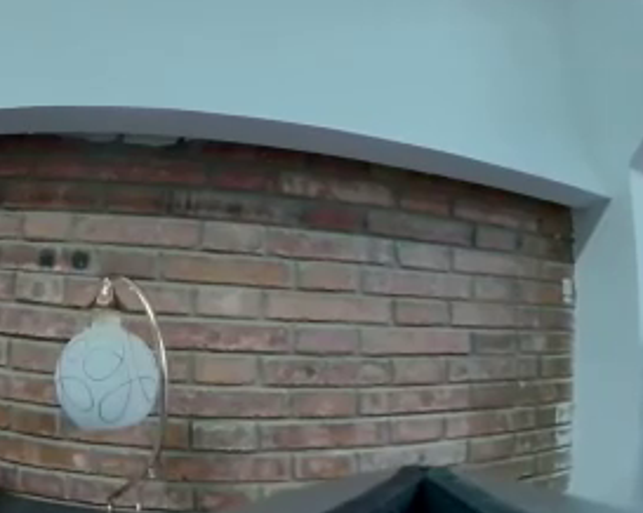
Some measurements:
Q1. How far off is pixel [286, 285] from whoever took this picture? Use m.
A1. 0.66

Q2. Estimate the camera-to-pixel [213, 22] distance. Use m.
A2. 0.59

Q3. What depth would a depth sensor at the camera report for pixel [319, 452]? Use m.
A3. 0.60

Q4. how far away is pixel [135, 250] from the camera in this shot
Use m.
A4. 0.64

